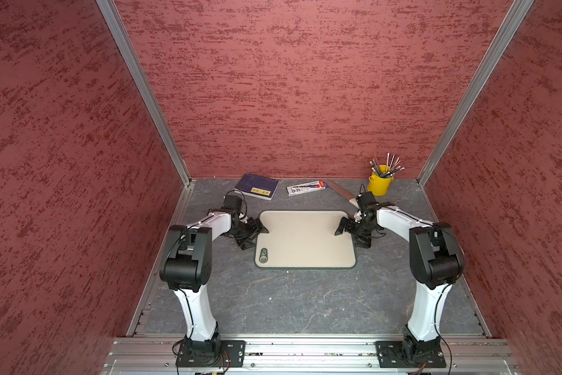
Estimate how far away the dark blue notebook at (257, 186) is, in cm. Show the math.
Actual span ~ 18.6 cm
Endpoints: (239, 181), (275, 191)
Span in the image = sqrt((275 - 239)**2 + (191 - 181)**2) = 37 px
Focal length ~ 250 px
Distance from the camera = focal length * actual span / span in the image = 250 * 18.6 / 37 = 125.7 cm
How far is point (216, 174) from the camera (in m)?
1.256
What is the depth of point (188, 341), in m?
0.640
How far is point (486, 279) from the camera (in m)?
0.865
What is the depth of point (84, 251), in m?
0.659
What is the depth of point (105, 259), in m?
0.737
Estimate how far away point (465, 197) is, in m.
0.976
